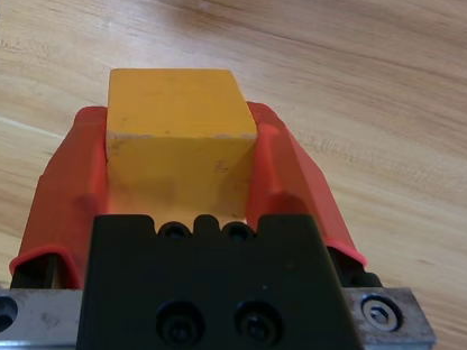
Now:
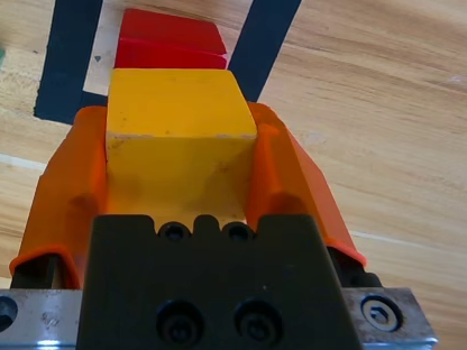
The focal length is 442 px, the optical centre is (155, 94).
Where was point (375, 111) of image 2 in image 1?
[103, 25]
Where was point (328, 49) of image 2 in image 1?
out of view
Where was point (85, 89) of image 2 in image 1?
out of view
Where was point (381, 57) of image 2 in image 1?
out of view
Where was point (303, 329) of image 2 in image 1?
on the gripper
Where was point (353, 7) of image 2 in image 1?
out of view
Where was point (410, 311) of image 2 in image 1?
on the gripper
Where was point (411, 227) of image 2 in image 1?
hidden
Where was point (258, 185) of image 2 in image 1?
on the gripper
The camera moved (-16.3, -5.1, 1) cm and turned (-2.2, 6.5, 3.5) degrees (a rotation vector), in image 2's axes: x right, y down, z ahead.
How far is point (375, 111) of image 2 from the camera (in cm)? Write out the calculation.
In image 1: (103, 25)
Lens distortion: small
Without the rotation = (103, 25) rotated by (2.2, -6.5, -3.5) degrees = (46, 11)
Shift in x = 46 − 375 = -329 px
Pixels from centre = 46 − 155 = -109 px
Depth = (focal length × move right − pixels from centre × move ahead) / shift = (442 × (-16.3) − (-109) × 1) / (-329) = (-7204.6 − (-109)) / (-329) = -7095.6 / (-329) = 21.6 cm
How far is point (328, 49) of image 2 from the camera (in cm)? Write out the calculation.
In image 1: out of view, so can't triangulate
Depth ≈ 19.9 cm
